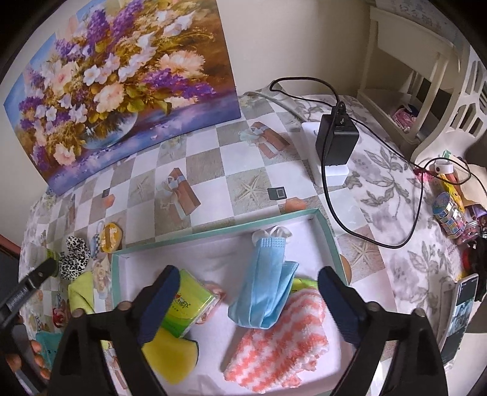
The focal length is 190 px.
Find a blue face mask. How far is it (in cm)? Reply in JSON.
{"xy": [264, 292], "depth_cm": 15.7}
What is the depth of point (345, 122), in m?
0.181
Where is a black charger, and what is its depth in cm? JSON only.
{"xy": [336, 140], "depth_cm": 19.3}
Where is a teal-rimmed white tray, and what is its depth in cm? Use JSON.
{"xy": [213, 233], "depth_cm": 22.4}
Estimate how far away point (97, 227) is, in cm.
28.2
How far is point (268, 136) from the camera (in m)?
0.312
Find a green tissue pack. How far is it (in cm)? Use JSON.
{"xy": [185, 301], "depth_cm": 16.8}
